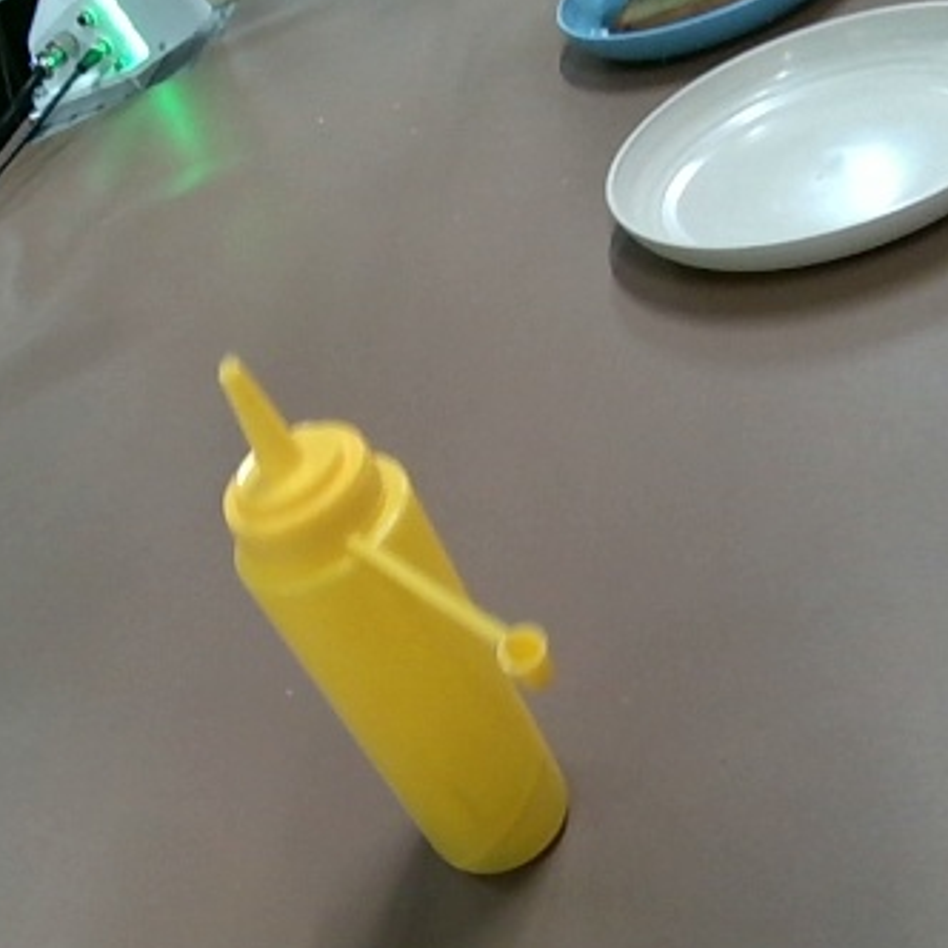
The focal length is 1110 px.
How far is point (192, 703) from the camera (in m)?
0.46
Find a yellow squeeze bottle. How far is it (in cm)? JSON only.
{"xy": [341, 558], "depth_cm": 25.6}
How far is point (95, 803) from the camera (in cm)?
44.1
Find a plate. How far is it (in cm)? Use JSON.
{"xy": [849, 129], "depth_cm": 52.7}
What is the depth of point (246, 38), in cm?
108.6
